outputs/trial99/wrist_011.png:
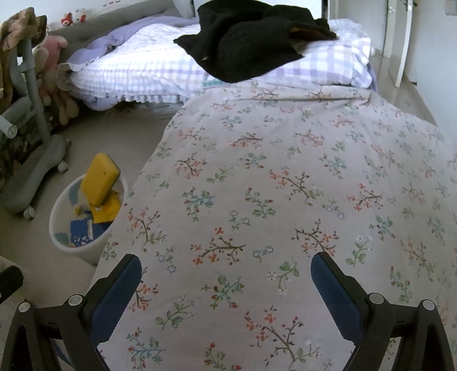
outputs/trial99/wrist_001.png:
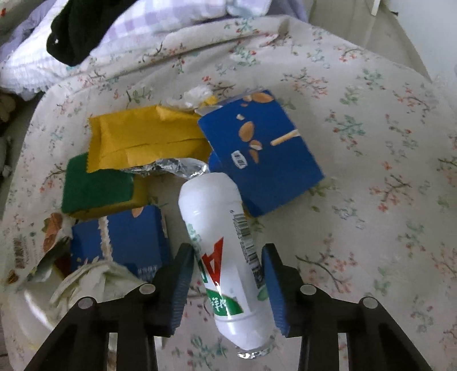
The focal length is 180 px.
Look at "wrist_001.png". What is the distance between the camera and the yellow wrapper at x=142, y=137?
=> 0.113 meters
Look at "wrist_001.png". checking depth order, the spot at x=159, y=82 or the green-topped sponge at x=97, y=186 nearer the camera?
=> The green-topped sponge at x=97, y=186
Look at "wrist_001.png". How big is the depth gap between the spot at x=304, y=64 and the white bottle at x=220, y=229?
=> 0.066 meters
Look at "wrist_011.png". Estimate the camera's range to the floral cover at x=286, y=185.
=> 0.246 meters
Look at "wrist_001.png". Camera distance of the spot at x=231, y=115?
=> 0.116 meters
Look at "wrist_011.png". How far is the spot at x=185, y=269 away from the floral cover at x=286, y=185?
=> 0.169 meters
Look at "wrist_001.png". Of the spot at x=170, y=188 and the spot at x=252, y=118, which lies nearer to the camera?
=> The spot at x=252, y=118
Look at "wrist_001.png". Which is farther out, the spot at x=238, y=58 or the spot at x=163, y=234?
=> The spot at x=238, y=58
